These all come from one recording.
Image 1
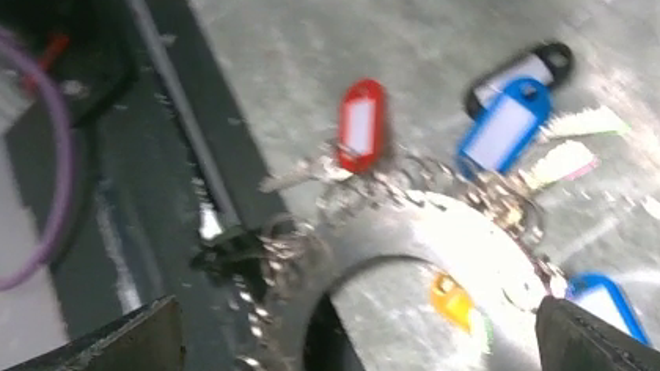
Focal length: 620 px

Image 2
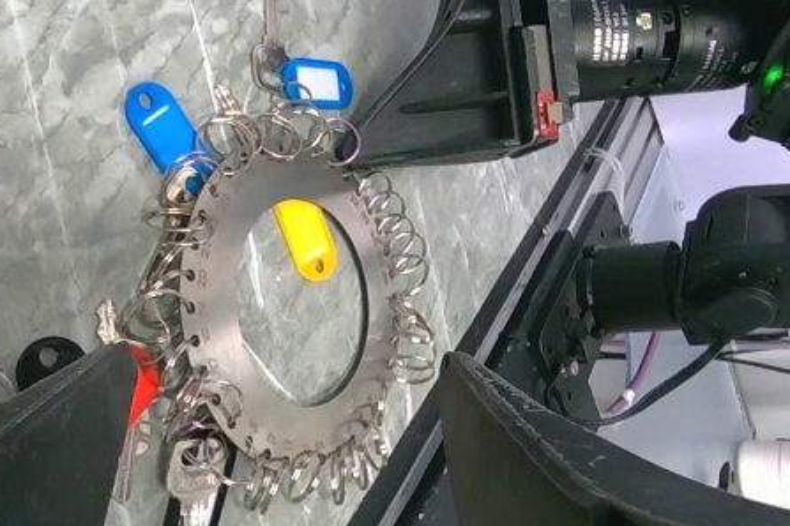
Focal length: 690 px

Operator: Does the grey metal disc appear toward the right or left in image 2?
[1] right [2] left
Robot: [2] left
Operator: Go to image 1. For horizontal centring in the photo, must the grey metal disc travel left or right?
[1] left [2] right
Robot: [1] left
